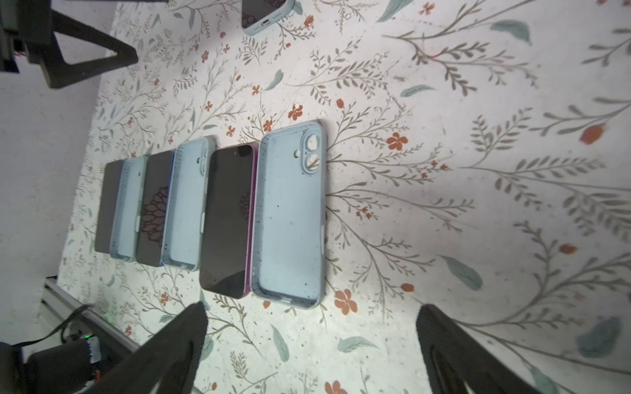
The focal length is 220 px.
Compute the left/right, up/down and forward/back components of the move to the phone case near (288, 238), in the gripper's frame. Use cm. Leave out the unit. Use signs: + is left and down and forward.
(+2.2, +4.1, +10.3)
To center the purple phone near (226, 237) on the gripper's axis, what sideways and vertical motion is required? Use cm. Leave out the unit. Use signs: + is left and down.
(+9.0, +5.9)
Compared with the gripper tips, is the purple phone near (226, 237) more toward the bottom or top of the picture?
top
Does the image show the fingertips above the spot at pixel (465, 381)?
yes
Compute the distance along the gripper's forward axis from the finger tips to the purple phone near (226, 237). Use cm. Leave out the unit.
12.9
